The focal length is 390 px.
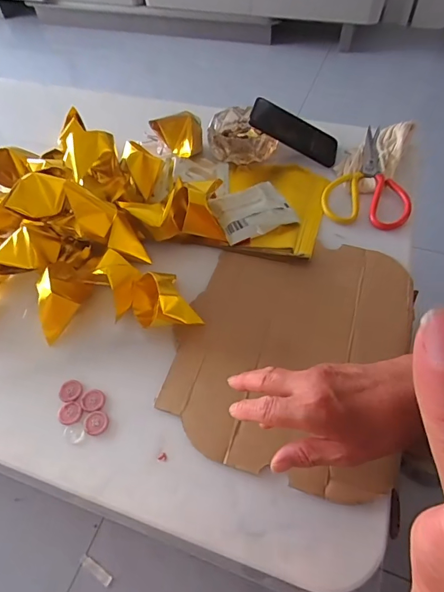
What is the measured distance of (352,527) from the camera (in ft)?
1.135

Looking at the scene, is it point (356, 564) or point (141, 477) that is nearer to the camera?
point (356, 564)

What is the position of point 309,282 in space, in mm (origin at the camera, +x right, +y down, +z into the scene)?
(117, -18, 526)

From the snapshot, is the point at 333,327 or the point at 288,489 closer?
the point at 288,489

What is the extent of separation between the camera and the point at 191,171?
634 mm

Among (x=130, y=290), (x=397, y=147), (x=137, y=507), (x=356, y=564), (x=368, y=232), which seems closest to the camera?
(x=356, y=564)

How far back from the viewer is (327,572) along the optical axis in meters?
0.334

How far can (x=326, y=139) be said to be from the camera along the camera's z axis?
696 mm

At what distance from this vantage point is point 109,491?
0.375m

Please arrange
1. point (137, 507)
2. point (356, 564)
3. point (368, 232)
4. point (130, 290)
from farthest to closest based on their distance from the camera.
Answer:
point (368, 232) → point (130, 290) → point (137, 507) → point (356, 564)

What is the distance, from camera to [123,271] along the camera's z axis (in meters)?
0.478

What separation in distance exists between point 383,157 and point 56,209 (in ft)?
1.637

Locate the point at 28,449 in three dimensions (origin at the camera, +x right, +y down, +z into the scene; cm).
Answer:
(-19.6, 15.4, 39.9)

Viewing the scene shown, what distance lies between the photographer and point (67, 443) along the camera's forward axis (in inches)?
15.87

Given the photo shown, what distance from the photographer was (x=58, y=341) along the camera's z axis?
0.485m

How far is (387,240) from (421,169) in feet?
3.838

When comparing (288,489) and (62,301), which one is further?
(62,301)

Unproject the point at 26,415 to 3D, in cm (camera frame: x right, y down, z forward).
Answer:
(-21.0, 12.9, 42.4)

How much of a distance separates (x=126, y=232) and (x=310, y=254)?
0.248 m

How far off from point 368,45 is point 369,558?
7.240 ft

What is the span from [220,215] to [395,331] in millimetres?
285

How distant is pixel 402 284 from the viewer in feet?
1.667

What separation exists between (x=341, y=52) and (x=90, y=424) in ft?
6.792
